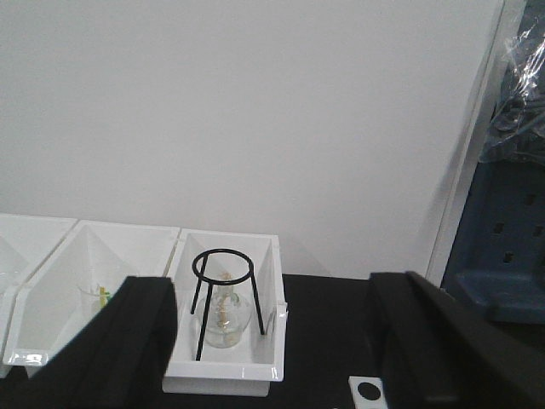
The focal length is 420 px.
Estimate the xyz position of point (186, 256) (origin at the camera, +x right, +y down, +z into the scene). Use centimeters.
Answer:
(-12.9, 9.6, 62.9)

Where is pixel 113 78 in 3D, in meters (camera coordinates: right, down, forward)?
(-0.238, -0.170, 0.633)

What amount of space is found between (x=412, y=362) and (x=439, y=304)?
1.6 centimetres

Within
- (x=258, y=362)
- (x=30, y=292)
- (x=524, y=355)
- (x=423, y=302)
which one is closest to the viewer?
(x=524, y=355)

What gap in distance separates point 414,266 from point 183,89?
1.684 ft

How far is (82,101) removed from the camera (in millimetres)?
645

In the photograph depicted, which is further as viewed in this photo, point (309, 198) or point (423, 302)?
point (309, 198)

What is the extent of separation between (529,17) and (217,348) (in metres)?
0.635

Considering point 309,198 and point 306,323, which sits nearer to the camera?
point 306,323

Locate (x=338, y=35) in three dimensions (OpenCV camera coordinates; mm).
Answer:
(97, -231, 620)

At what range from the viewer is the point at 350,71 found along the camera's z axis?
25.20 inches

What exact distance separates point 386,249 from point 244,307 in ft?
0.996

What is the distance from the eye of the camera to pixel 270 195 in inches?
28.10

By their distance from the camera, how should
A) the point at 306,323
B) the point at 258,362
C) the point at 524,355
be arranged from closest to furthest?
the point at 524,355, the point at 258,362, the point at 306,323

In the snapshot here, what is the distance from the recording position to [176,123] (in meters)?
0.662

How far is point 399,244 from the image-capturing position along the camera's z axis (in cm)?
75.9

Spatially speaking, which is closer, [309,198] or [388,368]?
[388,368]

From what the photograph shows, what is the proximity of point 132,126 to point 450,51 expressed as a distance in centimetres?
50.0

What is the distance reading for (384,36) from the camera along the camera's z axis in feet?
2.044

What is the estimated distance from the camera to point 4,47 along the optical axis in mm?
610

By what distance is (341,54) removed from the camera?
0.631 metres

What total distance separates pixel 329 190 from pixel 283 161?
9.5 centimetres

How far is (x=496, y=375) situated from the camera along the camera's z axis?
0.069 m
